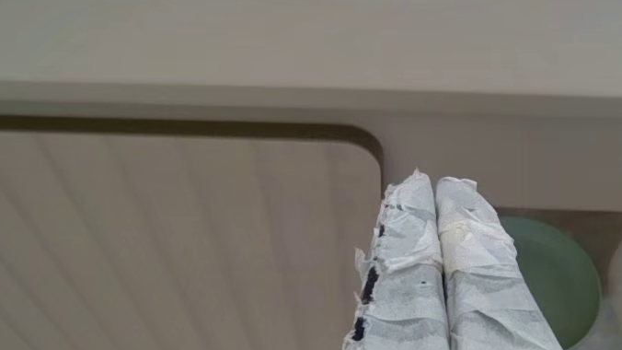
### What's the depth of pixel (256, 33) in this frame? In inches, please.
14.4 in.

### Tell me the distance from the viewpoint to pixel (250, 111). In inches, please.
13.5 in.

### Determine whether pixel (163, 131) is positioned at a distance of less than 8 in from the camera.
No.

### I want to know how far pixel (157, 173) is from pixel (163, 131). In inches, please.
1.3 in.

